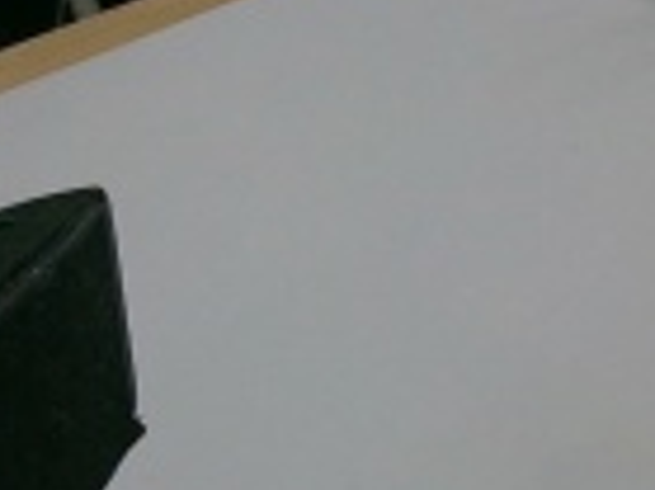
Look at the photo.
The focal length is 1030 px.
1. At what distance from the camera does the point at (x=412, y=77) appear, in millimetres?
390 mm.
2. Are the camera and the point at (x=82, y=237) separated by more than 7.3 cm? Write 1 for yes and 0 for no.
1
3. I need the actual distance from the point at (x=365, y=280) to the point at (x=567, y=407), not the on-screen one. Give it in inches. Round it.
3 in.
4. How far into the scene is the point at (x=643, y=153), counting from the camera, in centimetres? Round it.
31 cm.
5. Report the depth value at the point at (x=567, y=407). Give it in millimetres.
236 mm.
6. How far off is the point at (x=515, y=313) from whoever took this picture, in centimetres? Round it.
27 cm.
